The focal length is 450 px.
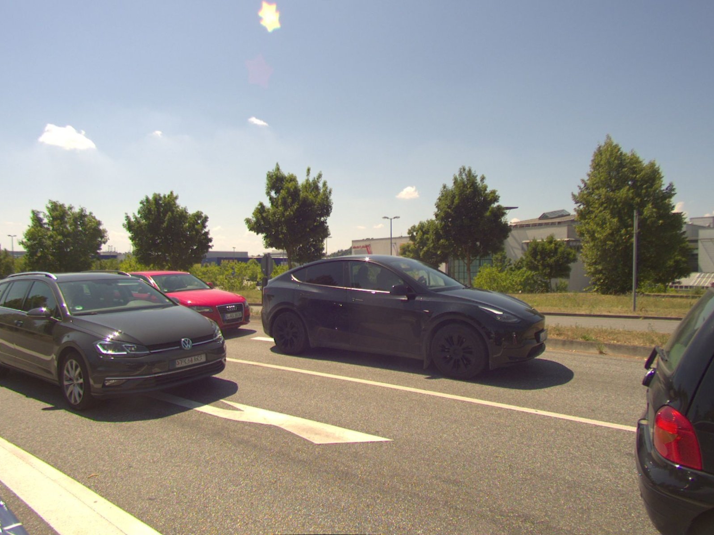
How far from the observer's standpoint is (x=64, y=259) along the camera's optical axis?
3935 centimetres

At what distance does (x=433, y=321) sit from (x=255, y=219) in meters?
23.3

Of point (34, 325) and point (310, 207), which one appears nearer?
point (34, 325)

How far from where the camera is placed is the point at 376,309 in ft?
20.6

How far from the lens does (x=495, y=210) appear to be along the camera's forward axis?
31281mm

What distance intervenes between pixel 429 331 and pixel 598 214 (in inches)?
855

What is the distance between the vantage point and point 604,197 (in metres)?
23.8

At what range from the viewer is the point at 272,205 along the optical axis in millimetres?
28484

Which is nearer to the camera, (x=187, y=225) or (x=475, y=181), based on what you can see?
(x=475, y=181)

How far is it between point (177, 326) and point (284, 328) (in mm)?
2579

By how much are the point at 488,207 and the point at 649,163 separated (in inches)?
342

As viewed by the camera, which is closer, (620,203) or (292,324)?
(292,324)

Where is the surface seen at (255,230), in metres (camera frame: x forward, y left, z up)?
(28.09, 6.49, 2.31)

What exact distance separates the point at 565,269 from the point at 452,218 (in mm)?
17009

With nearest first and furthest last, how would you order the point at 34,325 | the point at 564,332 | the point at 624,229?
the point at 34,325 < the point at 564,332 < the point at 624,229

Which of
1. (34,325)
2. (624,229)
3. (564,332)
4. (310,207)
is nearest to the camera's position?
(34,325)

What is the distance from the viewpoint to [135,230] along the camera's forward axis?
35.8m

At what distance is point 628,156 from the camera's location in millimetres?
24422

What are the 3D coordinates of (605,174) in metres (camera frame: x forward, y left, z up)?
(24.35, -13.08, 4.74)

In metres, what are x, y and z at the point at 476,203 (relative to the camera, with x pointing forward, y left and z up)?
(29.56, -7.74, 4.06)

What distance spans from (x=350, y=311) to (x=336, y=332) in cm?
42

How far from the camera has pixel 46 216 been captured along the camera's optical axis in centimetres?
3957

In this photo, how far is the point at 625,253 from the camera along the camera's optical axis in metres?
24.2
